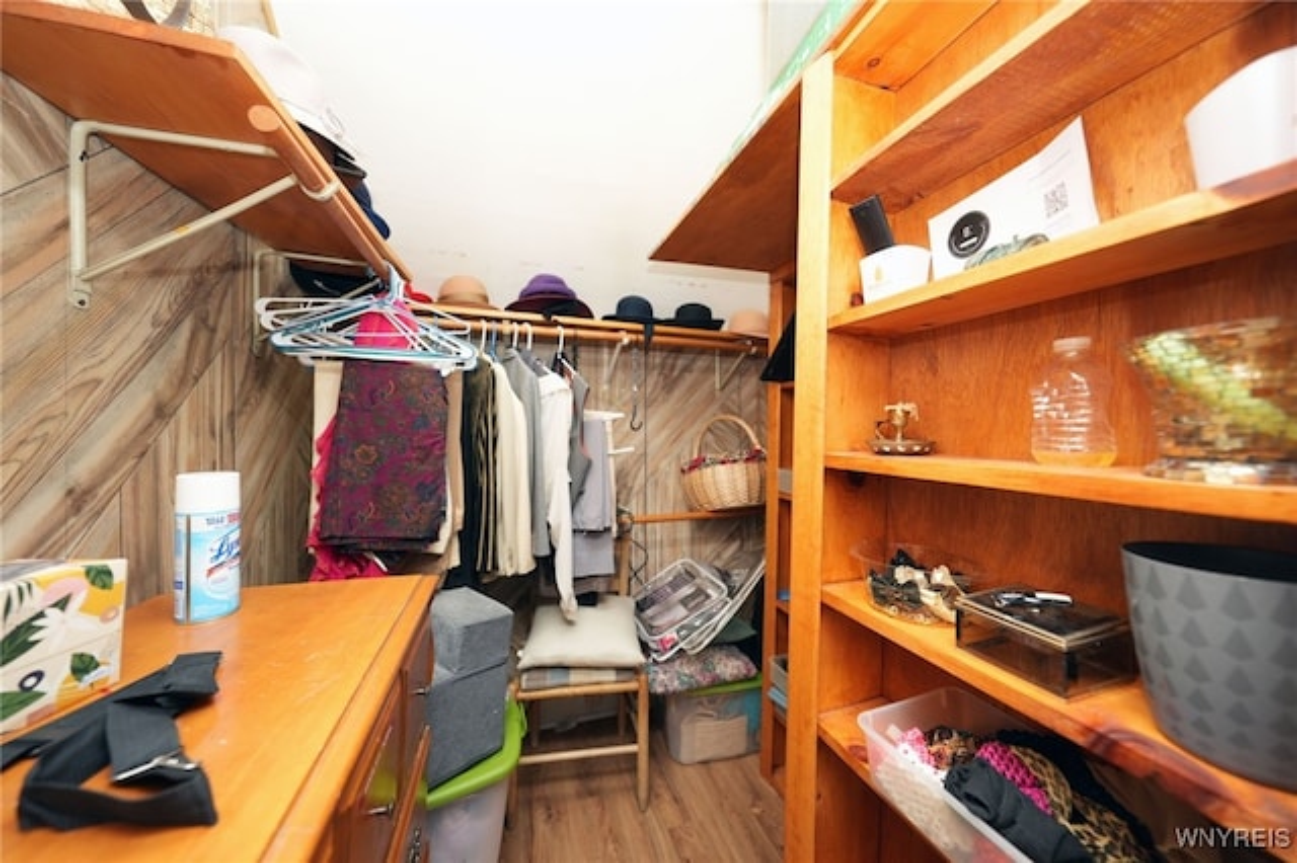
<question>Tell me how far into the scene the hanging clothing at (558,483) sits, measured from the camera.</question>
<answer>Estimated at 1.50m.</answer>
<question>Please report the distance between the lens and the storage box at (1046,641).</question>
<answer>It's 0.68m away.</answer>
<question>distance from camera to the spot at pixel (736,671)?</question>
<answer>1.65m or so.</answer>
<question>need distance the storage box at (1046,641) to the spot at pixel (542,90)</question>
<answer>Roughly 2.10m.</answer>
